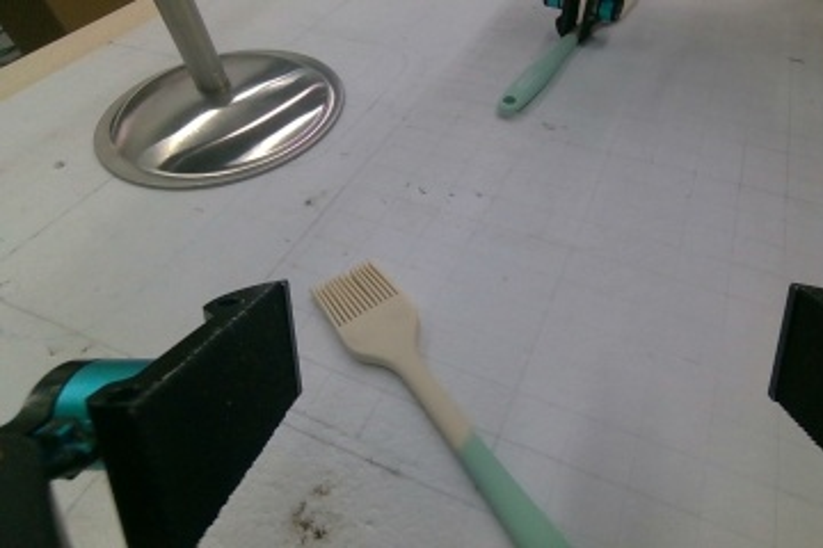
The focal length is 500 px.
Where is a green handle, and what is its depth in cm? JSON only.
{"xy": [526, 524], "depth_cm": 16.0}
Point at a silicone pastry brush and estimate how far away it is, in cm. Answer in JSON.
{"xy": [371, 313], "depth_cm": 21.0}
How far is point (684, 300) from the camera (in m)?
0.219
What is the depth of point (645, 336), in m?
0.207
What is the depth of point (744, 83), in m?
0.331
